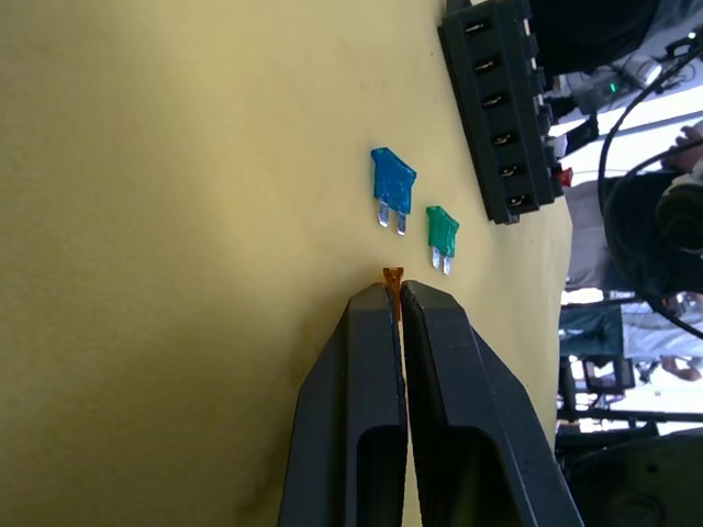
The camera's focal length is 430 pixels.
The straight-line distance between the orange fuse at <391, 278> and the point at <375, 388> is 0.050 m.
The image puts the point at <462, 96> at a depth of 0.192 m.
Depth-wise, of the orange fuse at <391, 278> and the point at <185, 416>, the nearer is the point at <185, 416>.
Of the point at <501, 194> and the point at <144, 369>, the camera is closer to the point at <144, 369>.
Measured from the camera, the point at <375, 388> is 0.063 m away.
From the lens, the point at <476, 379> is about 0.063 m away.
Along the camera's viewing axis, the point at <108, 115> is 0.061 m out.
